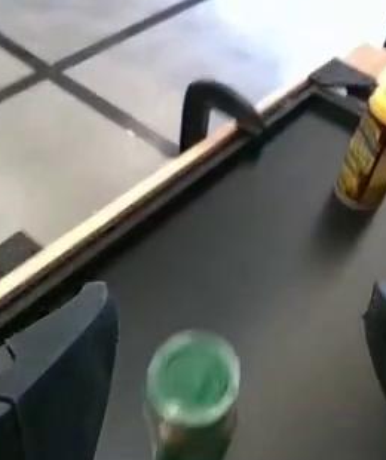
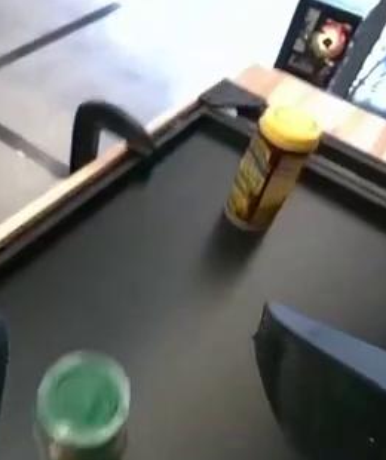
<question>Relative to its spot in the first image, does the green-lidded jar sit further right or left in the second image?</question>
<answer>left</answer>
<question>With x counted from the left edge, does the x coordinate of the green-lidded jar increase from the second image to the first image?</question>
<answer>yes</answer>
